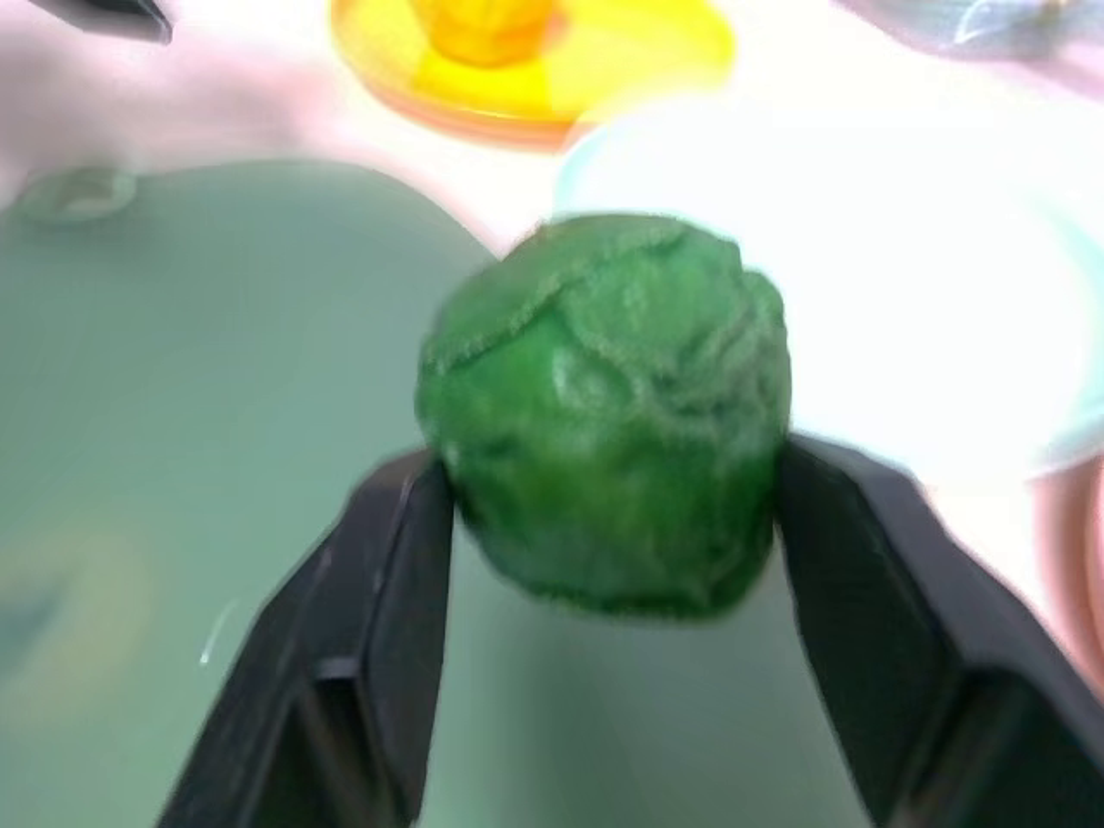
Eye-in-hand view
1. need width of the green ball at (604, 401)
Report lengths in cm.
4.8 centimetres
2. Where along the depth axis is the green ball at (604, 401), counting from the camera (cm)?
7.7 centimetres
